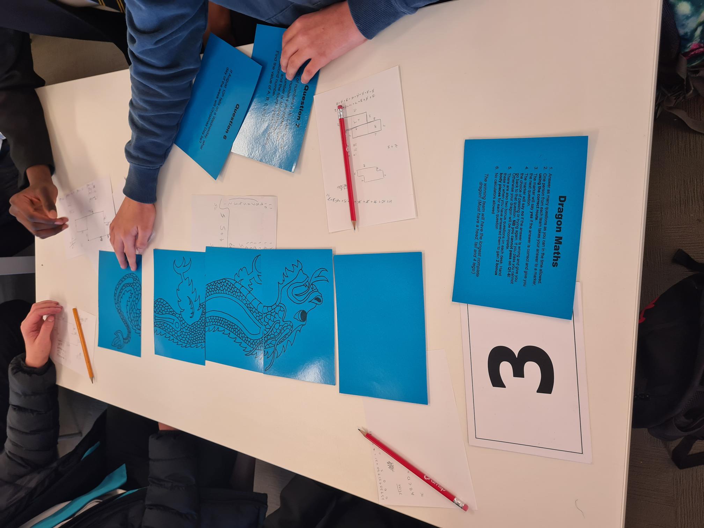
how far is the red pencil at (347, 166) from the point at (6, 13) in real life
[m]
~0.707 meters
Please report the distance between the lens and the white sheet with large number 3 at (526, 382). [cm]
~60.0 centimeters
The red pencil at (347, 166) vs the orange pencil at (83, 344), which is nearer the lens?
the red pencil
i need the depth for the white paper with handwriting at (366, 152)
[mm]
~667 millimeters
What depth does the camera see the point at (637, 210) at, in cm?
~54.6 centimeters
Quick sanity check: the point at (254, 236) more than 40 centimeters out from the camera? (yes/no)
yes
